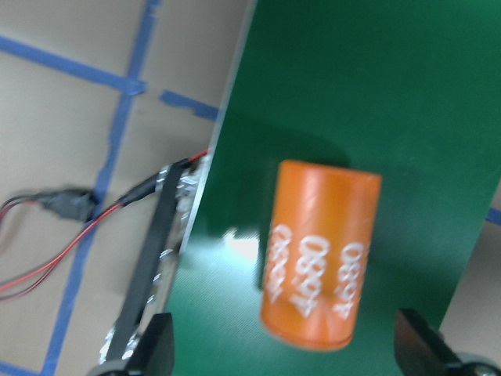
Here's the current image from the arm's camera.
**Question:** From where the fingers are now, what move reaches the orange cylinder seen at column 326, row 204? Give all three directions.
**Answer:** 0.020 meters to the right / 0.051 meters up / 0.007 meters forward

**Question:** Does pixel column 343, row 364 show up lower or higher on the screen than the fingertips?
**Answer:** lower

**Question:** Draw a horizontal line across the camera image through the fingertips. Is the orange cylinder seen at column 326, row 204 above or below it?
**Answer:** above

